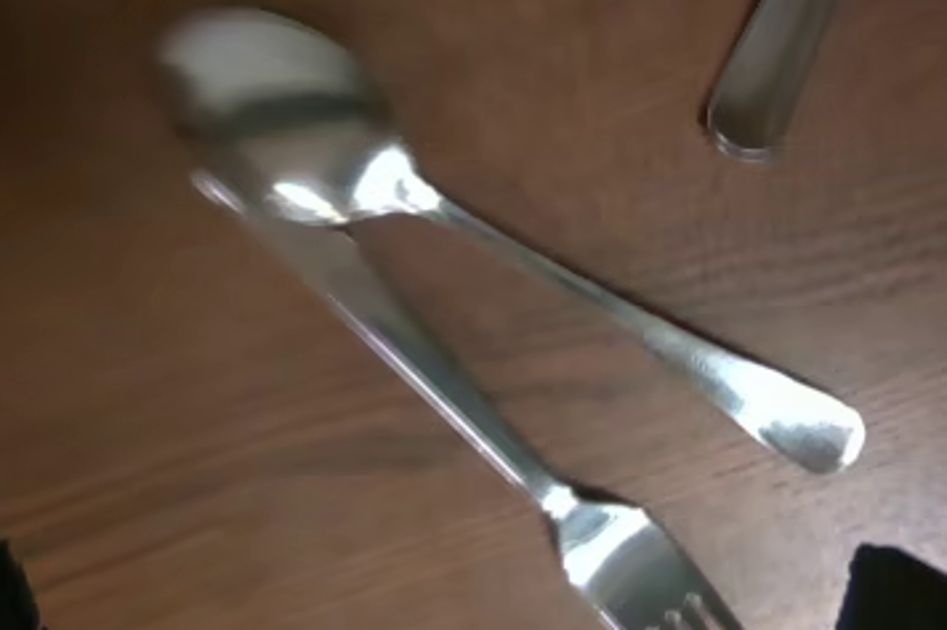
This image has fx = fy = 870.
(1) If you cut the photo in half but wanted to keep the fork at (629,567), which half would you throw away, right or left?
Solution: Left
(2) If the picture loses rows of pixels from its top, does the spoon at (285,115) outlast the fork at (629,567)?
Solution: No
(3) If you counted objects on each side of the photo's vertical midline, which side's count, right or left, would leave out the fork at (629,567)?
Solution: Left
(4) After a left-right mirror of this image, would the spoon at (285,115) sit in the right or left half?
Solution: Right
